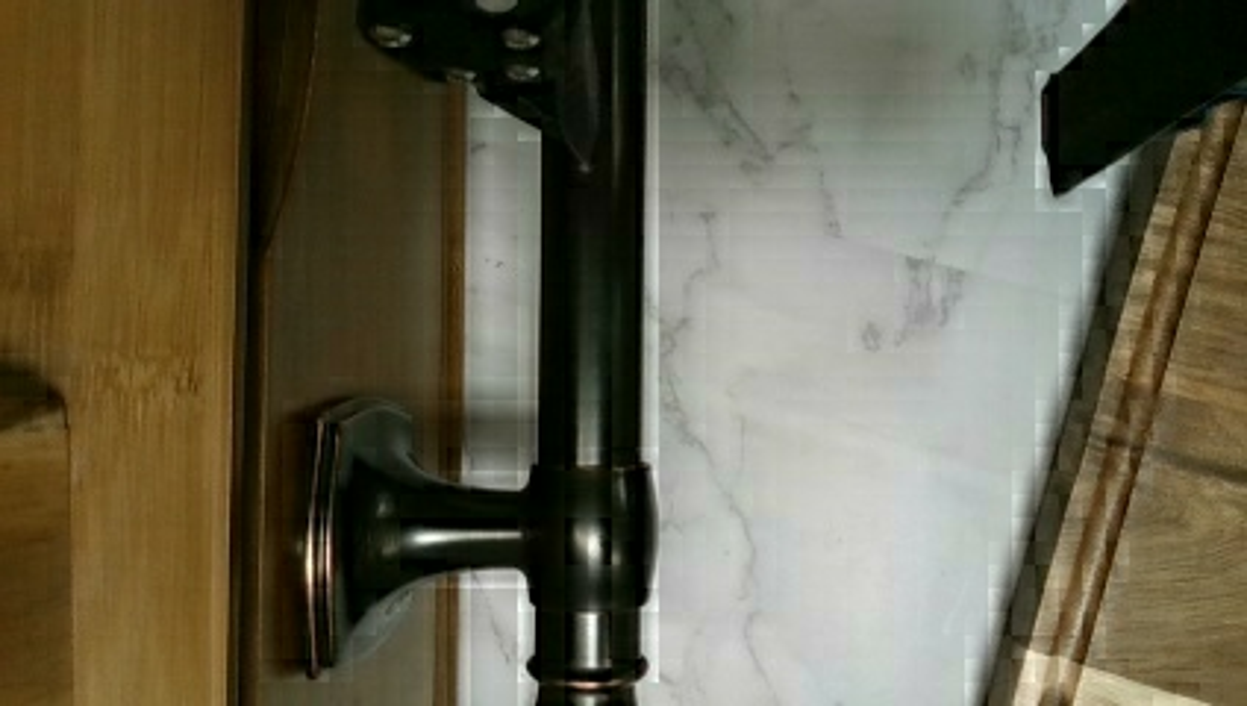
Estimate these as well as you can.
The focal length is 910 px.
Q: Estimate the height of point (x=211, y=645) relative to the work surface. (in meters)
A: Its height is 0.125 m.
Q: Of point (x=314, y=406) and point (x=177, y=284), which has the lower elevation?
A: It's point (x=314, y=406).
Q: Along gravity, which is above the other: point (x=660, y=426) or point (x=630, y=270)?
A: It's point (x=630, y=270).
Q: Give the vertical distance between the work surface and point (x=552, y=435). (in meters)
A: Its height is 0.079 m.
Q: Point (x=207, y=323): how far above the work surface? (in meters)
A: It's 0.126 m up.
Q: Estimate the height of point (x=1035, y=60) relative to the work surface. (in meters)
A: It's 0.000 m up.
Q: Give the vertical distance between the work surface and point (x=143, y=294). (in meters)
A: Its height is 0.126 m.
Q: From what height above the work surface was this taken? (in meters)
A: The camera is at 0.258 m.
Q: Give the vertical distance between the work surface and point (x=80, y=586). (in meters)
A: It's 0.127 m up.
